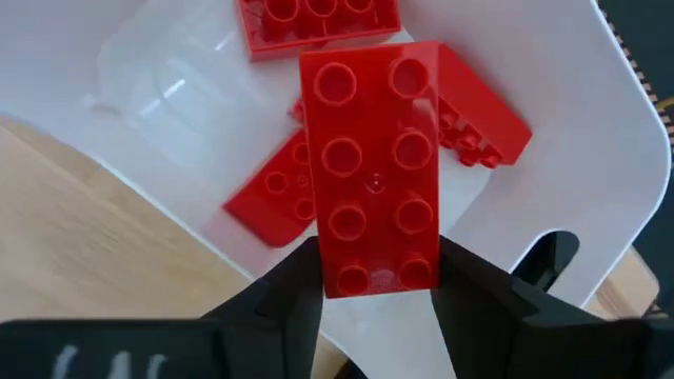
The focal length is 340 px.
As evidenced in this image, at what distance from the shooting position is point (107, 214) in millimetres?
141

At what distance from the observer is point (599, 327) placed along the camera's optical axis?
0.135 feet

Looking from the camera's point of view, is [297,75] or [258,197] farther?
[297,75]

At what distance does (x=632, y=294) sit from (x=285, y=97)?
267mm

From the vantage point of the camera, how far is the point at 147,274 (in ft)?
0.487

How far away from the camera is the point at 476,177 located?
17.9cm

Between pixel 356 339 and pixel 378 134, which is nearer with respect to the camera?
pixel 378 134

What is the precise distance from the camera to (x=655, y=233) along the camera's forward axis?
0.774ft

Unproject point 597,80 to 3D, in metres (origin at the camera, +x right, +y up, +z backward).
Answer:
(0.087, 0.037, -0.112)

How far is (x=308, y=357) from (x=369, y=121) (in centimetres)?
5.8

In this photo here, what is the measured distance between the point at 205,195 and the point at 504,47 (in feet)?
0.445

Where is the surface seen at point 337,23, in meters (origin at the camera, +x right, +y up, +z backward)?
(0.000, 0.067, -0.134)

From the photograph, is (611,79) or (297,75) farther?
(297,75)

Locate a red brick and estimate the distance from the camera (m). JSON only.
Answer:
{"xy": [372, 166], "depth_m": 0.083}

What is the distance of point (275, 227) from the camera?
5.55 inches

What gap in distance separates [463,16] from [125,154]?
142 mm

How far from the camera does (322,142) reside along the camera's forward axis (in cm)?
8.1

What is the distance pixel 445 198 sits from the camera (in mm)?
177
